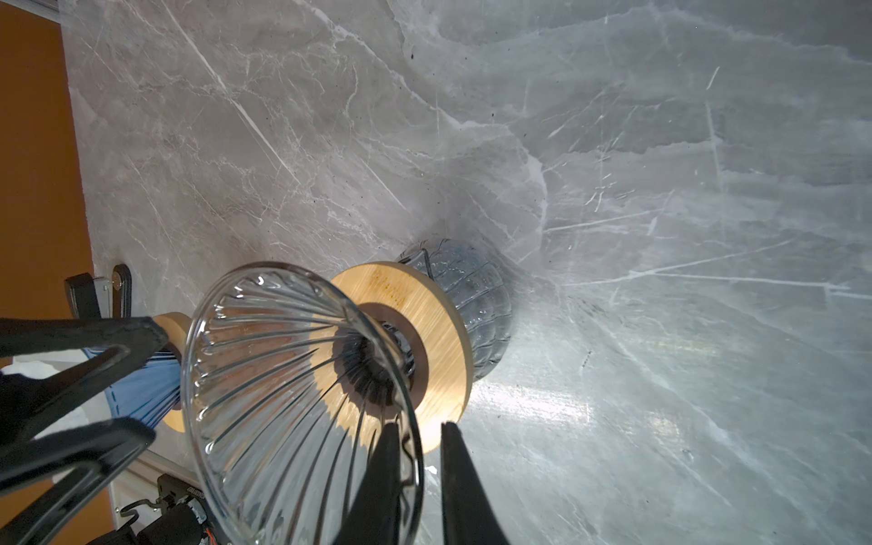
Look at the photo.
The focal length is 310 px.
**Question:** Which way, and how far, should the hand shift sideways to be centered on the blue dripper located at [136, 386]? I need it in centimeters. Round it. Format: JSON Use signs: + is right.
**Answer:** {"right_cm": -21}

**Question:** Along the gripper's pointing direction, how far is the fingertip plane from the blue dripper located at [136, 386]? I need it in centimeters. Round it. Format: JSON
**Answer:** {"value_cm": 10}

